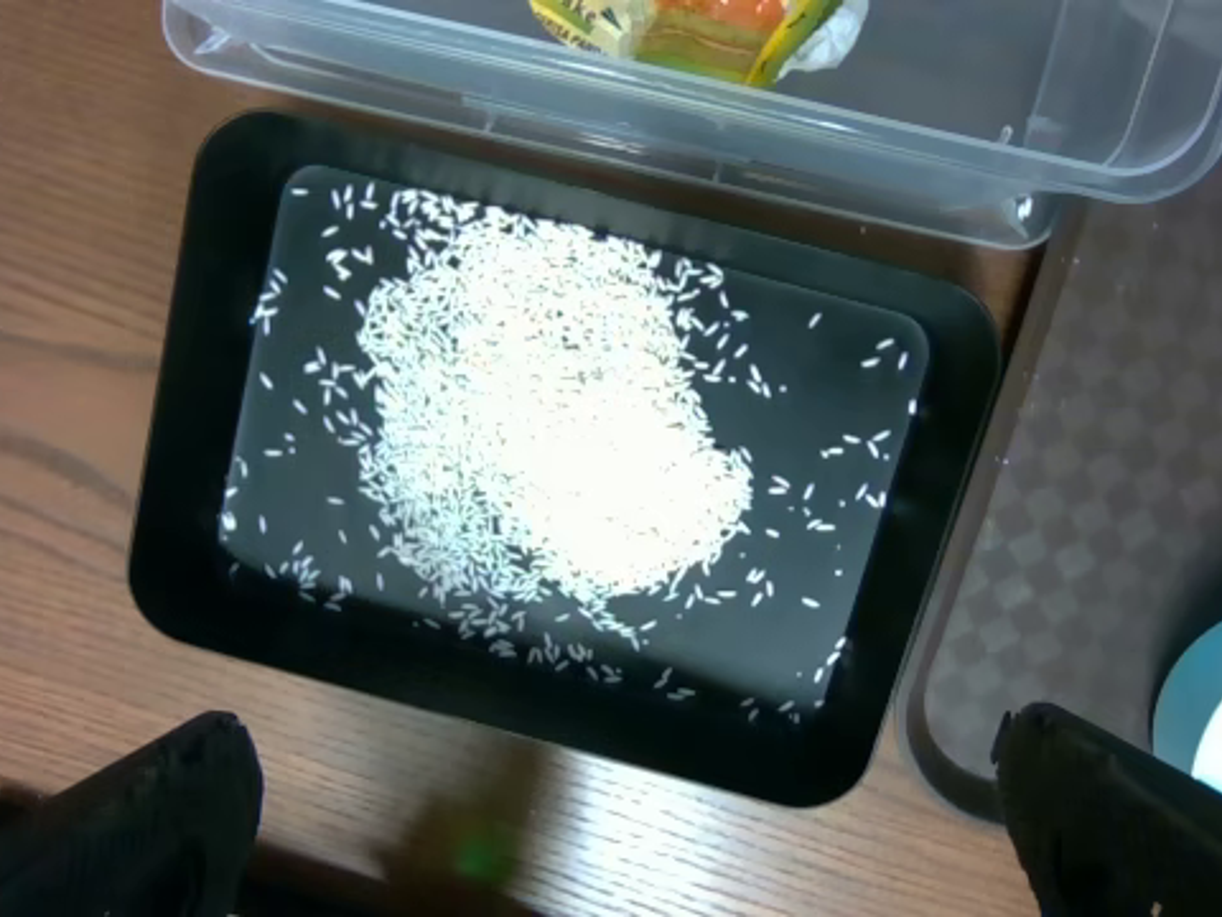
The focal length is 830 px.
Next: overall length of the black tray @ x=793, y=760. Tell me briefly.
Answer:
I'd put the black tray @ x=793, y=760 at 28.4 centimeters.
What's the actual width across the black tray @ x=793, y=760? Tell me briefly.
Answer:
Roughly 19.8 centimeters.
